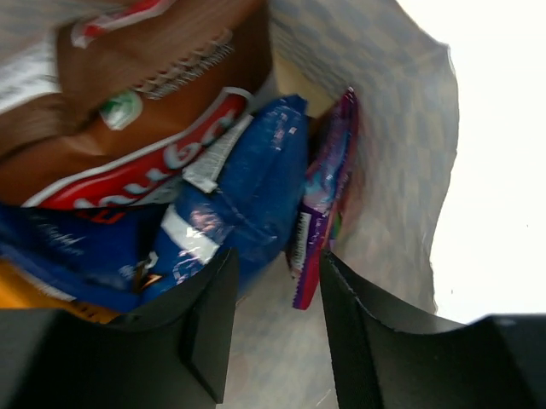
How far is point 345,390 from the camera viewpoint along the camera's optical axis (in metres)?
0.090

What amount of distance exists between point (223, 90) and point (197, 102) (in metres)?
0.016

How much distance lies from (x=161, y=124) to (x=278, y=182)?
0.063 meters

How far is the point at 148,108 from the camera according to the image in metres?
0.143

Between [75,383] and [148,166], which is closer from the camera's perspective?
[75,383]

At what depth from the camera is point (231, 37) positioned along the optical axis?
14.6cm

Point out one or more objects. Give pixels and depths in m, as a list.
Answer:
- brown-and-cream packet (146,102): 0.142 m
- blue packet (248,196): 0.172 m

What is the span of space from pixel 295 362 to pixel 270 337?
0.035 meters

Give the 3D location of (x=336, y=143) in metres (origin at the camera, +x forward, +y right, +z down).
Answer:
(0.194, 0.033, -0.038)

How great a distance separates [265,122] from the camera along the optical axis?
17.2 centimetres

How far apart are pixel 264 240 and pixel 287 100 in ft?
0.244

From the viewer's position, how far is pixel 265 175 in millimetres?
172

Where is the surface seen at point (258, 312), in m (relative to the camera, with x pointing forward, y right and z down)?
(0.355, -0.022, 0.108)

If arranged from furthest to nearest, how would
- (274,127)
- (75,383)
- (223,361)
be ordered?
1. (274,127)
2. (223,361)
3. (75,383)

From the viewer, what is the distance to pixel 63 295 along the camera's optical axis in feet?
0.529

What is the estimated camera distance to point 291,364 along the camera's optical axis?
0.341m

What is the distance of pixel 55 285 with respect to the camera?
0.158 m

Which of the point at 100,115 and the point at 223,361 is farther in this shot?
the point at 100,115
